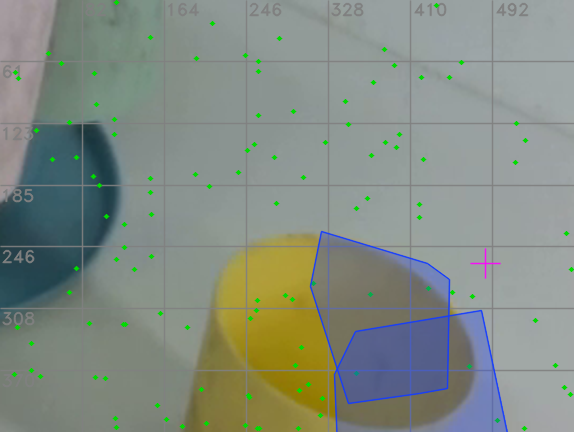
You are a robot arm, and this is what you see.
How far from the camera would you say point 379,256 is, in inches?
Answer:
15 inches
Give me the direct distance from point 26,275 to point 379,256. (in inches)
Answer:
5 inches
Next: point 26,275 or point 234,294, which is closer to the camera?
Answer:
point 234,294
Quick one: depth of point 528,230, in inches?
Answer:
23 inches
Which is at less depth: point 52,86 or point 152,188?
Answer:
point 52,86
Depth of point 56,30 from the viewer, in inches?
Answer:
16 inches
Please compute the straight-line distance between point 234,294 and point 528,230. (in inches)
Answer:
9 inches
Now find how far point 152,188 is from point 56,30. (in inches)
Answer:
5 inches
